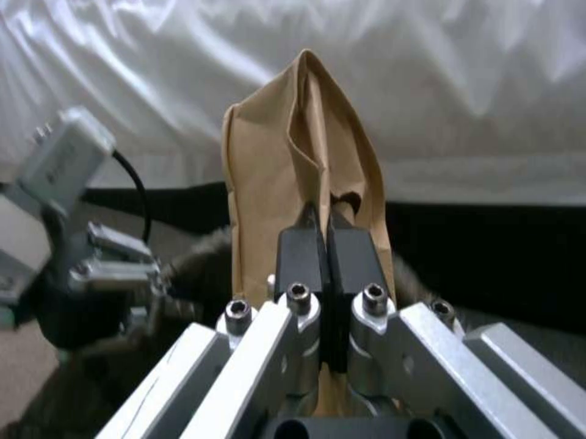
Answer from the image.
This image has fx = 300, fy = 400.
> What's the camera depth reading for the point at (523, 172) (m)?
It's about 0.259m away.
> The point at (451, 149) — depth (m)?
It's 0.272m away.
> how far the point at (135, 118) from the point at (441, 211)
(in m)
I get 0.377m.
> Is the camera closer to the point at (441, 211) than to the point at (57, 55)?
Yes
> Could you estimate how far the point at (135, 118) is from the camera (m)?
0.384m.
